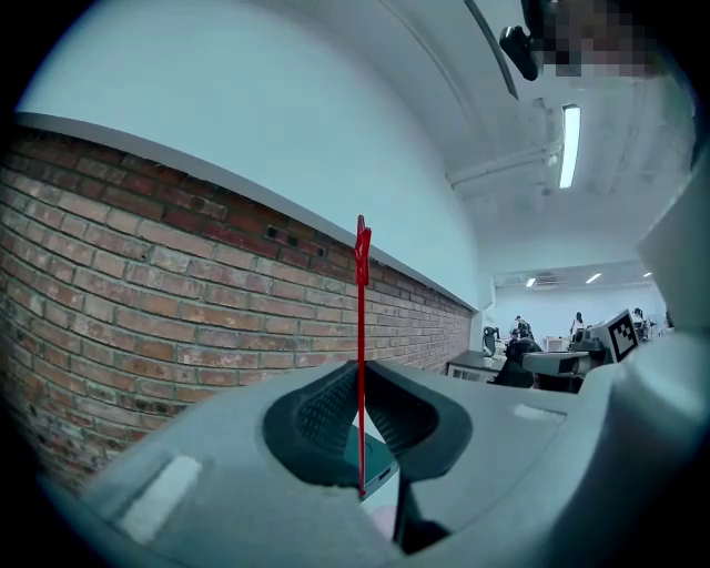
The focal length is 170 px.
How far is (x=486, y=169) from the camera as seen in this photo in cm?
133.9

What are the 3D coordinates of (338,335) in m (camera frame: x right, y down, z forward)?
(-0.075, 0.223, 0.656)

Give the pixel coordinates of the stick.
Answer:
[362,322]

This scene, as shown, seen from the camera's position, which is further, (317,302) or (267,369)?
(317,302)

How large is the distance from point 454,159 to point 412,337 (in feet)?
7.131

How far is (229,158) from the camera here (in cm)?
29.9

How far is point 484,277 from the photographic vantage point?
98.56 inches

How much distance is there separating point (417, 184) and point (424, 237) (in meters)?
0.381

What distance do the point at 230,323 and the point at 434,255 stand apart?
1139 mm

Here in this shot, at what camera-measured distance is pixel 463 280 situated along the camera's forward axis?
1629 mm

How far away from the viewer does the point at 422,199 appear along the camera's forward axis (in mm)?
1022

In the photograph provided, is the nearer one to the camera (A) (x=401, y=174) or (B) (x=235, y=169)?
(B) (x=235, y=169)

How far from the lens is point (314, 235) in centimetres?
60.7

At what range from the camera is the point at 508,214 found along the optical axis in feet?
7.353

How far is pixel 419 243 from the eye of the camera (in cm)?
91.9

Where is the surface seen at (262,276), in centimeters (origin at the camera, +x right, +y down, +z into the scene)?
(-29.1, -1.2, 47.2)

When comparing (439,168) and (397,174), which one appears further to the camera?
(439,168)

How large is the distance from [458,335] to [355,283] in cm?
190.9
